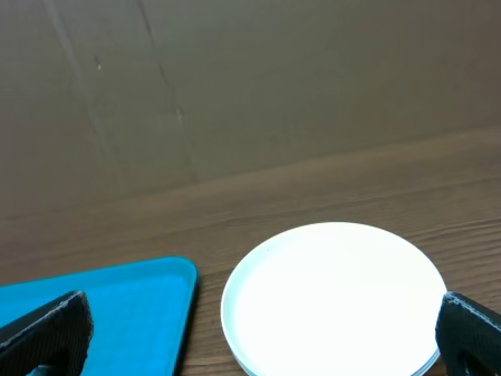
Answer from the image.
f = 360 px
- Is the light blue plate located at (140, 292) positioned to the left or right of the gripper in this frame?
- left
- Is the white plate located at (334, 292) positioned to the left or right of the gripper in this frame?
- right
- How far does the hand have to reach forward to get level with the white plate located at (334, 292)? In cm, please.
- approximately 18.9 centimeters
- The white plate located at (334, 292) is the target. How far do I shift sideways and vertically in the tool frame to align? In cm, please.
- right by 6.5 centimeters, down by 16.4 centimeters
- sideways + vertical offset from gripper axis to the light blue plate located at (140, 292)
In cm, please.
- left by 13.9 centimeters, down by 21.4 centimeters
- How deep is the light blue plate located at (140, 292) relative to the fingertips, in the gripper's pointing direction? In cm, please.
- approximately 24.2 centimeters
